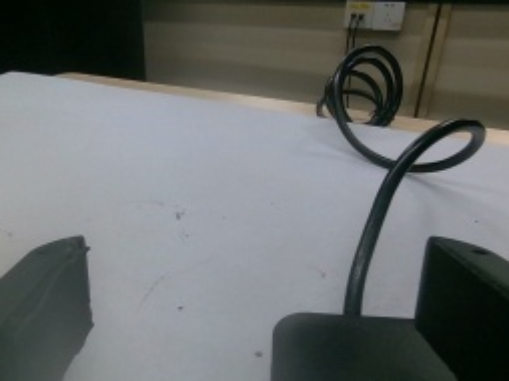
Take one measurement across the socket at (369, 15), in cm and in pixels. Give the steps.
True size ≈ 17.1 cm
Opposite edges: (346, 14), (404, 17)
Apparent size = √((404 − 346)² + (17 − 14)²) = 58 px
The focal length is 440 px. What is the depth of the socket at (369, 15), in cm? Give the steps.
Depth = focal length × true size ÷ apparent size = 440 × 17.1 ÷ 58 = 129.7 cm
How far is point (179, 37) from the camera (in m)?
1.691
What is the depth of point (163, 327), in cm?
20.0
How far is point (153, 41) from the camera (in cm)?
176.1
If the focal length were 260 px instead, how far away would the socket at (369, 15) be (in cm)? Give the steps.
Depth = focal length × true size ÷ apparent size = 260 × 17.1 ÷ 58 = 76.7 cm
